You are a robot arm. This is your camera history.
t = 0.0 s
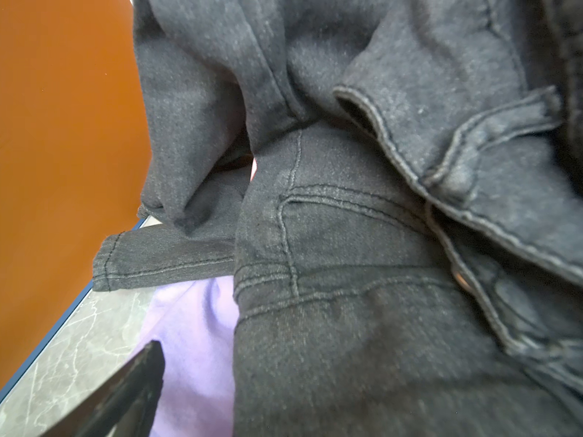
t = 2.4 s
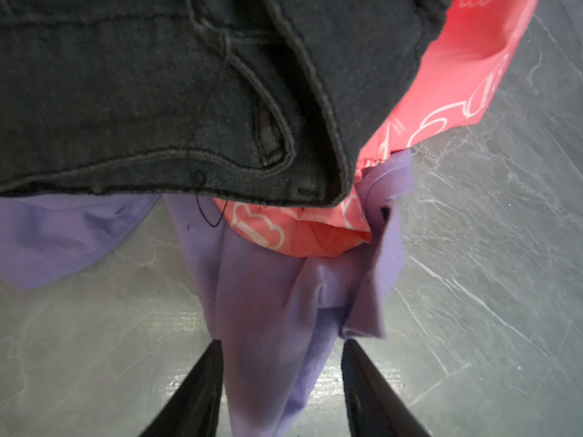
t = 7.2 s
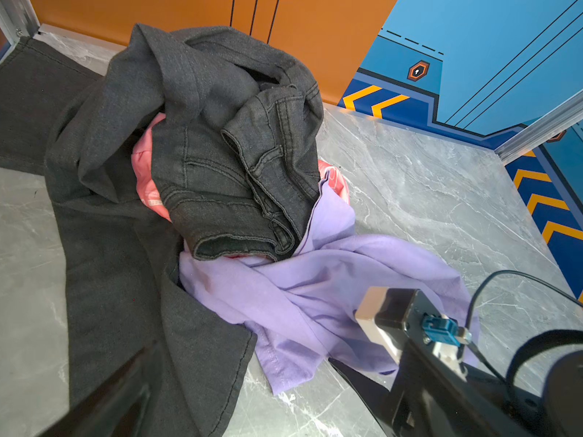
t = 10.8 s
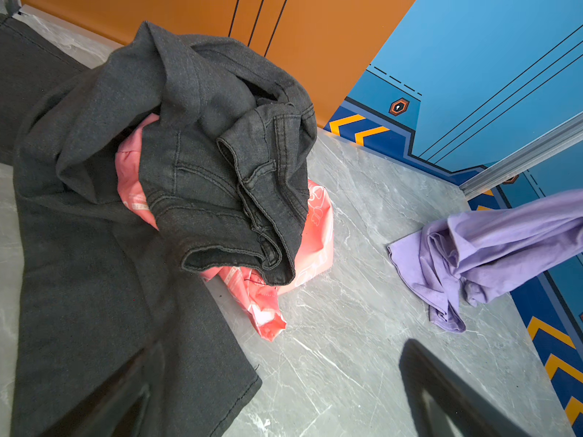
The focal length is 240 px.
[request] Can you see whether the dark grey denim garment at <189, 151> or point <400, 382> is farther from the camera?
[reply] point <400, 382>
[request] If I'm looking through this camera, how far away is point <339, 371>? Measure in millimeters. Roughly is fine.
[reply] ~353 mm
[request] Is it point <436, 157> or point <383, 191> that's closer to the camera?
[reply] point <383, 191>
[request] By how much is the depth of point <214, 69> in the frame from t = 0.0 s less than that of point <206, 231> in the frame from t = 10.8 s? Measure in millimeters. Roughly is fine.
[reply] 110 mm
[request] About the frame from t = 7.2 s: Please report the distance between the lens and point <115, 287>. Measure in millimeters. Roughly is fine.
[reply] ~278 mm
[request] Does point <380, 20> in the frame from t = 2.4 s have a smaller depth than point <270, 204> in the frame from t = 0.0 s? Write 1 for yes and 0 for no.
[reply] 1
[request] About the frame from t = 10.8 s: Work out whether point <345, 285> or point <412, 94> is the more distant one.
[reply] point <412, 94>
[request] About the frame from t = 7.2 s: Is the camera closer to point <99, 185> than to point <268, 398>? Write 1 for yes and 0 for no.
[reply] 1
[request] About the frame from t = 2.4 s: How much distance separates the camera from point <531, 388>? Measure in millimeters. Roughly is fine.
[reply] ~206 mm
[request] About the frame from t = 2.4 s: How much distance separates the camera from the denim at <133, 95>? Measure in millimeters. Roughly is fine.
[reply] ~77 mm
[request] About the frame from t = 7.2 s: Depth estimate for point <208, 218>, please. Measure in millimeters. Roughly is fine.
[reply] ~219 mm
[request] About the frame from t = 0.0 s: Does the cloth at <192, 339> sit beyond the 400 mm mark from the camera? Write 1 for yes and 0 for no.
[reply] 0
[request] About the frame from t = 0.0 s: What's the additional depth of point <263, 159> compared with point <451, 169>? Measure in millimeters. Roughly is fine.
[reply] ~61 mm
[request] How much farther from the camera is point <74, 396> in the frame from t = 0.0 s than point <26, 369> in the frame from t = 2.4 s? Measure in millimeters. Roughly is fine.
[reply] 40 mm
